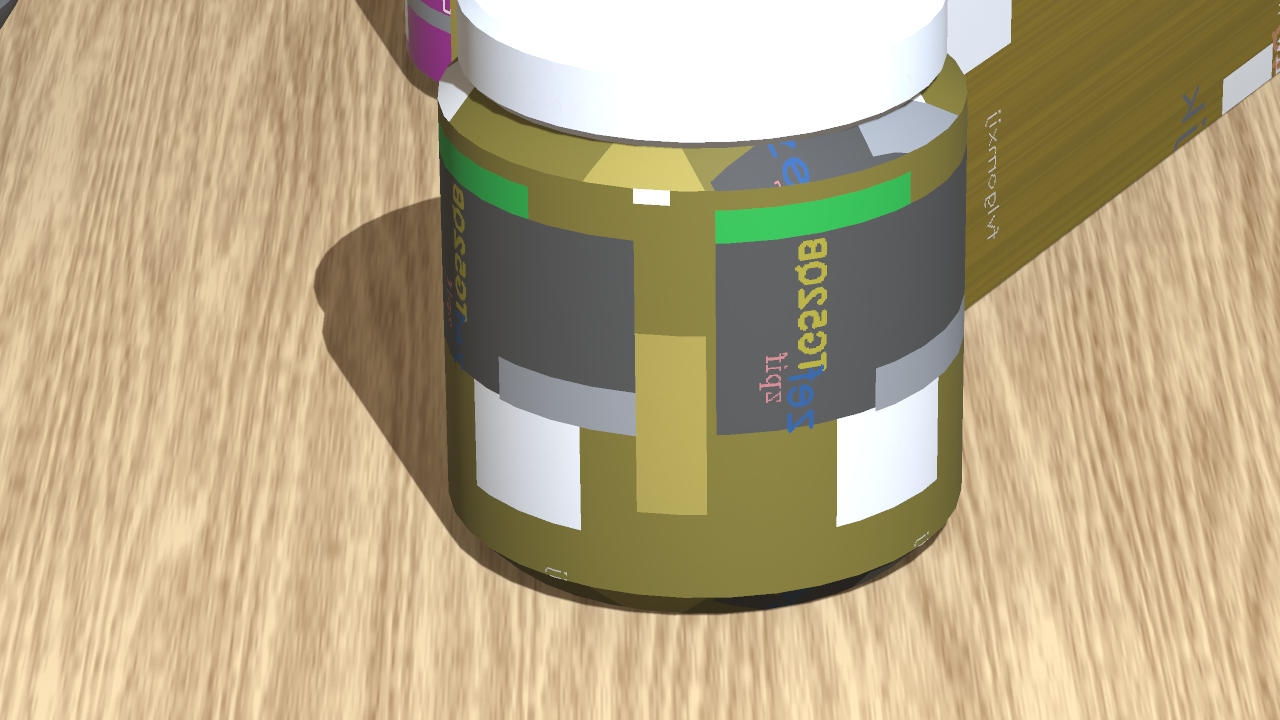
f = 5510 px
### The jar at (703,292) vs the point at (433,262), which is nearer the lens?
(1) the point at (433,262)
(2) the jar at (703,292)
2

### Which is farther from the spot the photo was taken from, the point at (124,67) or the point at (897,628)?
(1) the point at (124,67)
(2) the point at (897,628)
1

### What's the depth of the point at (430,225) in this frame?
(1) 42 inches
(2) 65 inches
1

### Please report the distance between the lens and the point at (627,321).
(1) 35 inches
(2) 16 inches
1

